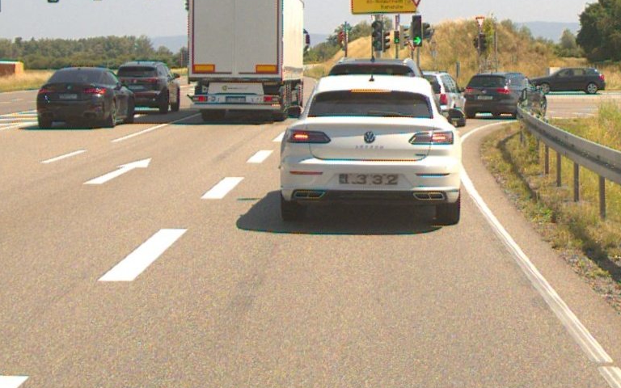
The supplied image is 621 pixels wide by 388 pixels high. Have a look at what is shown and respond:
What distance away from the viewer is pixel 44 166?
68.3 ft

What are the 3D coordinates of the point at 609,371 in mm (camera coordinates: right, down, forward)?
(1522, 861, 6676)

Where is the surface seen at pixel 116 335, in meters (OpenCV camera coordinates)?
(-1.11, 0.76, 7.63)

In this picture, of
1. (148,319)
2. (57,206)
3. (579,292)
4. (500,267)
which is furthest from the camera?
(57,206)

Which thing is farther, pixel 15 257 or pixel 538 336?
pixel 15 257

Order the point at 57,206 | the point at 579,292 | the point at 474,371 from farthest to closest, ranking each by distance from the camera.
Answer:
the point at 57,206, the point at 579,292, the point at 474,371

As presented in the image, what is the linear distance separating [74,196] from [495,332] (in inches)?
354

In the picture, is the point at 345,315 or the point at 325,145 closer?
the point at 345,315

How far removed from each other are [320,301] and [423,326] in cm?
111

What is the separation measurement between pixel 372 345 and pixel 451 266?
2889mm

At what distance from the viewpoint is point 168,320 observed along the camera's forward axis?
812 cm

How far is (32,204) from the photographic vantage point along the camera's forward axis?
49.4ft

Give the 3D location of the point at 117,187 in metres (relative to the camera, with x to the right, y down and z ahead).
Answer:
(-2.46, -0.08, 16.92)

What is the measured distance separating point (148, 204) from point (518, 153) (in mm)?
10631

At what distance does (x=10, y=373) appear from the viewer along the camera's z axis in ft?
22.3

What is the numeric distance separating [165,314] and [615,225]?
6.20 metres

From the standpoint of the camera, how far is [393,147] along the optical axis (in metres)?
12.3

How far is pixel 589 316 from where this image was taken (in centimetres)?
817

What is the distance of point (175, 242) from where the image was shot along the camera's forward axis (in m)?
11.6

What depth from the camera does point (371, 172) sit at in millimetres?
12322

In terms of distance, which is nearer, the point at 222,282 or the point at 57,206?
the point at 222,282

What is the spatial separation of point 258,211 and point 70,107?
18744 mm

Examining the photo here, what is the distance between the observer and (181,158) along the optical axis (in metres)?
22.5
